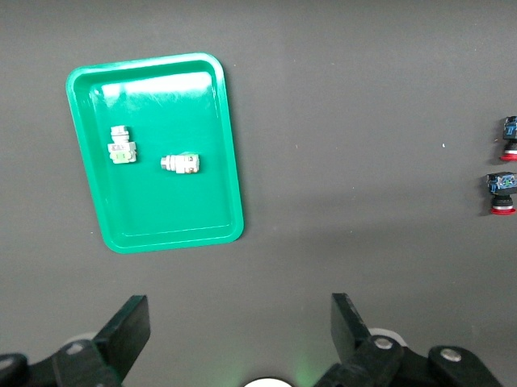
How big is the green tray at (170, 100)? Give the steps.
Real size: about 33.2 cm
Edge pixels: (142, 59), (167, 248)
Apparent size = sqrt((167 - 142)^2 + (248 - 59)^2) = 191 px
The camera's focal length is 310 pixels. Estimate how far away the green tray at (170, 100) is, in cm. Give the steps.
Depth = focal length * real size / apparent size = 310 * 33.2 / 191 = 53.9 cm
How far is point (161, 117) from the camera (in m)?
0.56
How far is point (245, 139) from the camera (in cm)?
56.5
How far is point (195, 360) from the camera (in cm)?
68.2
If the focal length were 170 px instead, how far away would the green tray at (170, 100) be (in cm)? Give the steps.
Depth = focal length * real size / apparent size = 170 * 33.2 / 191 = 29.5 cm
